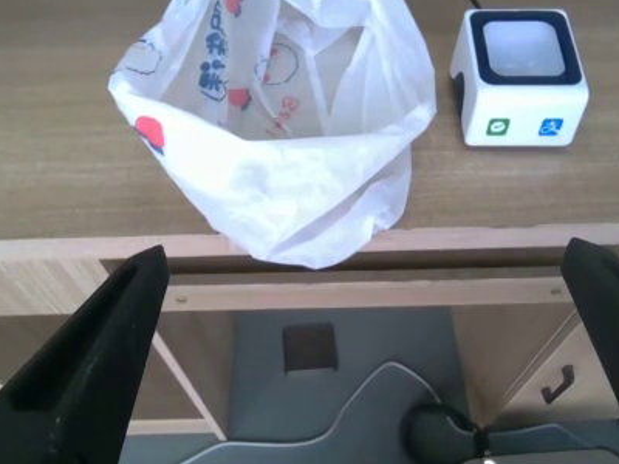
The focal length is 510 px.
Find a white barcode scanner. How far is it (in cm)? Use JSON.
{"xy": [517, 70], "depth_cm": 42.7}
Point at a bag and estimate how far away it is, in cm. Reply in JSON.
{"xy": [273, 87], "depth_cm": 50.2}
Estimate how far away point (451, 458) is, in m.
1.00
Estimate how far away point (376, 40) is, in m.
0.51
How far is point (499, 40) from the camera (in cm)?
44.1
